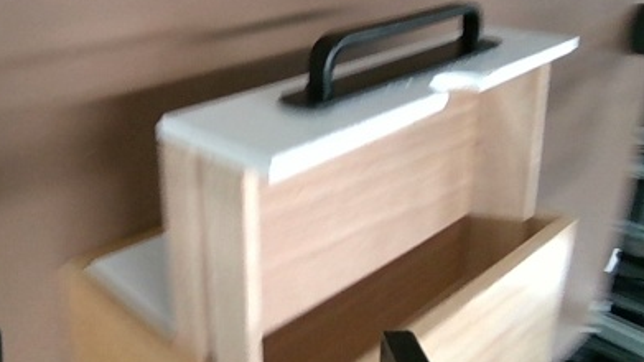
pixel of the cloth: Cloth not found.
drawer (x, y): (361,191)
